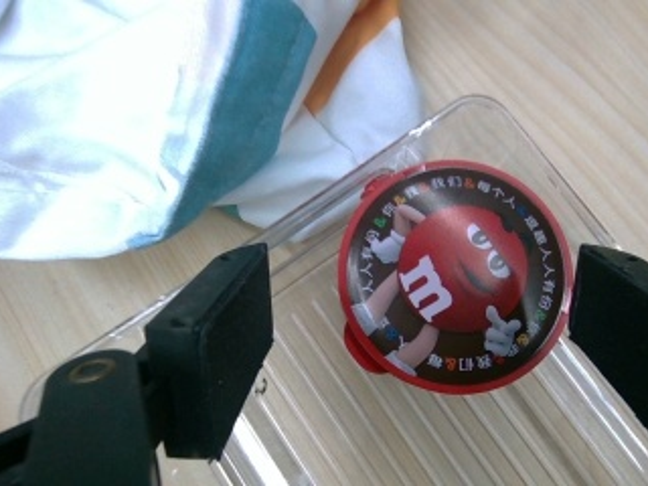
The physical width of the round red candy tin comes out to 5.7 cm.
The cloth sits 16.4 cm from the camera.
